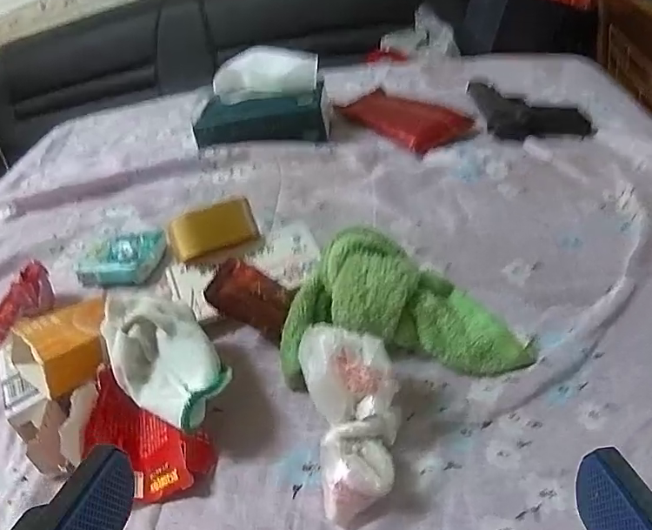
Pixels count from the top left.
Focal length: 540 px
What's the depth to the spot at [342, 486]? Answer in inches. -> 9.0 inches.
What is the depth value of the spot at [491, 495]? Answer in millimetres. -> 234 millimetres.
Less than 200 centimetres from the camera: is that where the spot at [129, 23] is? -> Yep.
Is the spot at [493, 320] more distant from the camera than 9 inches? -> Yep.
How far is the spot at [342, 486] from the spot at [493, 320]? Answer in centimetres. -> 13.3 centimetres.
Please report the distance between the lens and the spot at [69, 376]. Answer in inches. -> 11.6 inches.
